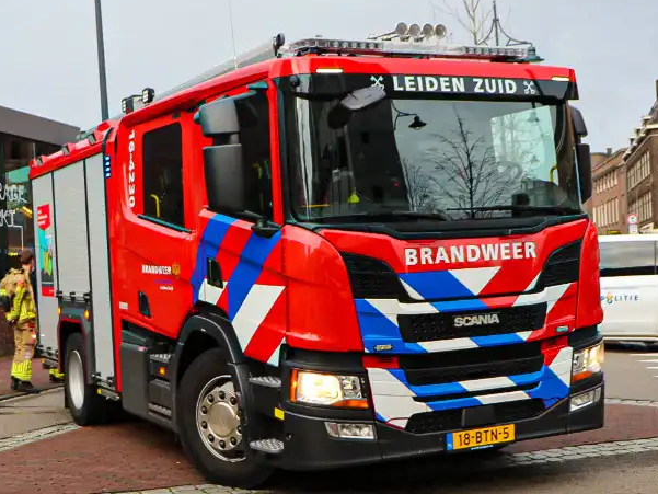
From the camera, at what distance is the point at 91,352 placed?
9.58 meters

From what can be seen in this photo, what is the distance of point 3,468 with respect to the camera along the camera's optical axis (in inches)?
317

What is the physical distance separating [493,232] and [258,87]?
1.64m

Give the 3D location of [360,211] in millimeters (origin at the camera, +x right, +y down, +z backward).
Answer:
(178, -200, -6214)

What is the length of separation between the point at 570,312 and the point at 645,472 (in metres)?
1.33

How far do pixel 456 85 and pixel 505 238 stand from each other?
1.00m

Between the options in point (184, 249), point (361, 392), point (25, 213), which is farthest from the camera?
point (25, 213)

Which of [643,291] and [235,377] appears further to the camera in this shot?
[643,291]

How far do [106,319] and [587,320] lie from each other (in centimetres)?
412

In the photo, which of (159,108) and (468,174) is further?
(159,108)

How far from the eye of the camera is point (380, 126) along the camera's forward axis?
252 inches

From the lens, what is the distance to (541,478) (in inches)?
285

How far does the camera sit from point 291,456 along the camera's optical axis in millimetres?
6259

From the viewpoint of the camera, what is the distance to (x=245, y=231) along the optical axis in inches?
260

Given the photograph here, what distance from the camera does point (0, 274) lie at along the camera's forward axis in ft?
67.7

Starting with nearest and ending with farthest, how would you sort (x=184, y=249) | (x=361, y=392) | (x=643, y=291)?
(x=361, y=392) < (x=184, y=249) < (x=643, y=291)

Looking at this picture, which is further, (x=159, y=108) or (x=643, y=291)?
(x=643, y=291)

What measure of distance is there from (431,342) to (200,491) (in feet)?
6.33

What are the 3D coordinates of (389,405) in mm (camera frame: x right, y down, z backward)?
(341, 908, -6203)

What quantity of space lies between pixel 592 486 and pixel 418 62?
2.86m

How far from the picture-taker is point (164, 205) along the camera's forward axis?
776cm

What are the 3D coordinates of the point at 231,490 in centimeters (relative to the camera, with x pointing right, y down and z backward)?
(-64, 160, -701)

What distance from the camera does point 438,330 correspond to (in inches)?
247
